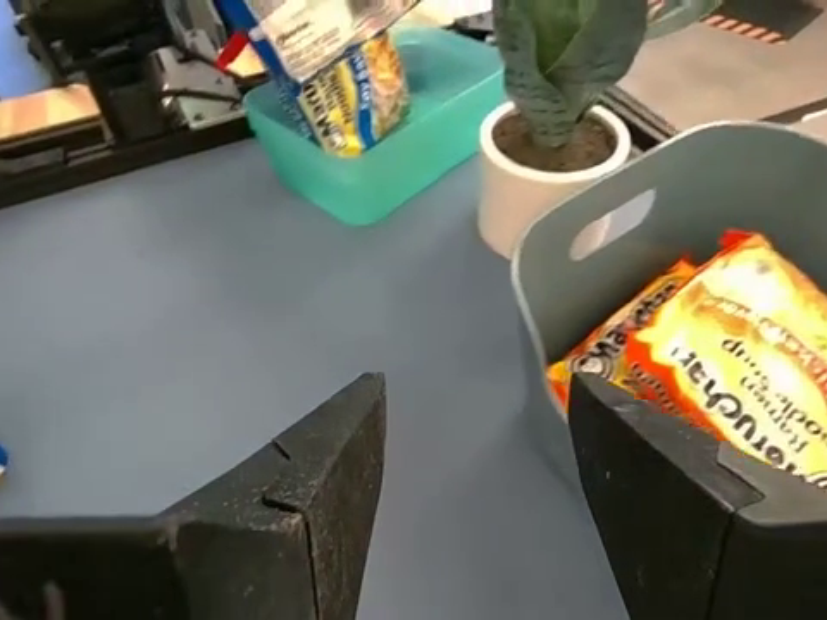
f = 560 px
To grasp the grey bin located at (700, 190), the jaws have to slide right.
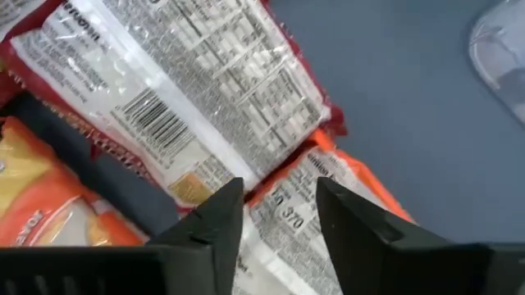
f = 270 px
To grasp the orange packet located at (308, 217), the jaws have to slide right.
